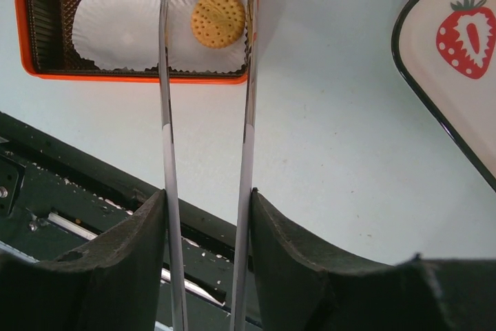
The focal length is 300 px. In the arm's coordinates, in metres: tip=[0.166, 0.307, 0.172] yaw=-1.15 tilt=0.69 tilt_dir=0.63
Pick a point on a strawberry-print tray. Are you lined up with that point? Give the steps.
Strawberry-print tray: at (446, 37)
Spot straight below the gripper: (236, 148)
Gap right in the image ≈ 0.179 m
Gap up in the image ≈ 0.102 m
Image right, in the arm's axes = (cos(yaw), sin(yaw)) = (cos(-1.15), sin(-1.15)) = (0.408, -0.913)
Image up, in the arm's axes = (-sin(yaw), cos(yaw)) = (0.913, 0.408)
Move = gap right * image right + gap up * image up = 0.179 * (0.408, -0.913) + 0.102 * (0.913, 0.408) = (0.166, -0.122) m
Target = tip + move = (0.166, 0.307) + (0.166, -0.122) = (0.332, 0.185) m
Distance to move = sqrt(0.166^2 + (-0.122)^2) = 0.206 m
Lined up (within 0.02 m)? 0.206 >= 0.02, so no
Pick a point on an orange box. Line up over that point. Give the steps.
Orange box: at (52, 61)
Spot straight below the gripper: (236, 148)
Gap right in the image ≈ -0.174 m
Gap up in the image ≈ 0.084 m
Image right, in the arm's axes = (cos(yaw), sin(yaw)) = (cos(-1.15), sin(-1.15)) = (0.408, -0.913)
Image up, in the arm's axes = (-sin(yaw), cos(yaw)) = (0.913, 0.408)
Move = gap right * image right + gap up * image up = -0.174 * (0.408, -0.913) + 0.084 * (0.913, 0.408) = (0.006, 0.193) m
Target = tip + move = (0.166, 0.307) + (0.006, 0.193) = (0.172, 0.500) m
Distance to move = sqrt(0.006^2 + 0.193^2) = 0.193 m
Already lined up (within 0.02 m)? 0.193 >= 0.02, so no
